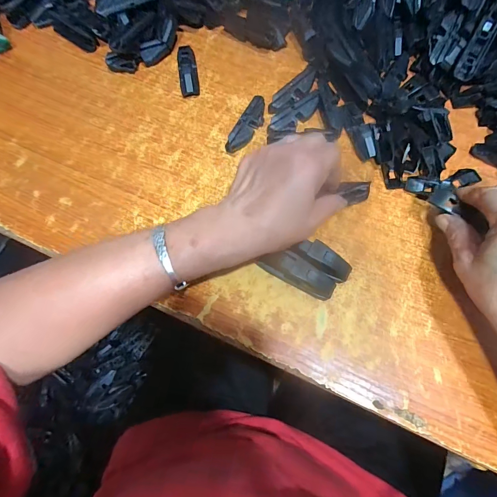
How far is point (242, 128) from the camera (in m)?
0.349
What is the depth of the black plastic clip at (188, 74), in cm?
38.8
